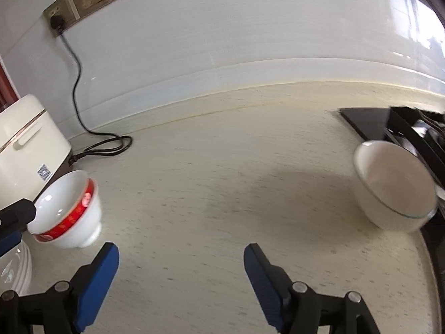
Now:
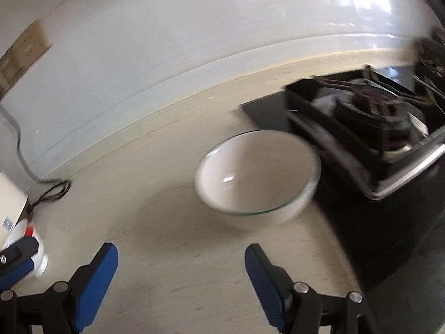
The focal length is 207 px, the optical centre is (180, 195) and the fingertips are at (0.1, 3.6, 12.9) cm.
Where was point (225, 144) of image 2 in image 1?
[366, 146]
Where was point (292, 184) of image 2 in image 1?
[415, 204]
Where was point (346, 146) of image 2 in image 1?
[442, 184]
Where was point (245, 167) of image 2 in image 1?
[375, 173]
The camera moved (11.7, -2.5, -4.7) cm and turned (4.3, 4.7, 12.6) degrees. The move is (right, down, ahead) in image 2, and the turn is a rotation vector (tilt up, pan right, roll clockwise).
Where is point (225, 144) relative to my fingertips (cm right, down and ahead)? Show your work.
Match in image 1: (366, 146)
Lens distortion: too large to triangulate
Depth ≈ 20.6 cm
Right of the camera ≈ 4.6 cm
Down from the camera ≈ -5.3 cm
Offset = (right, down, depth) − fingertips = (4.6, -5.3, 20.6) − (0.1, 3.6, 12.9) = (4.5, -8.9, 7.7) cm
Would closing now pinch that exact spot? no
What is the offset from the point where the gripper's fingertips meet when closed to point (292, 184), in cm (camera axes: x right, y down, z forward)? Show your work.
Match in image 1: (415, 204)
Lens distortion: too large to triangulate
Depth ≈ 17.4 cm
Right of the camera ≈ 10.5 cm
Down from the camera ≈ -1.0 cm
Offset = (right, down, depth) − fingertips = (10.5, -1.0, 17.4) − (0.1, 3.6, 12.9) = (10.4, -4.6, 4.5) cm
Would closing now pinch that exact spot? no
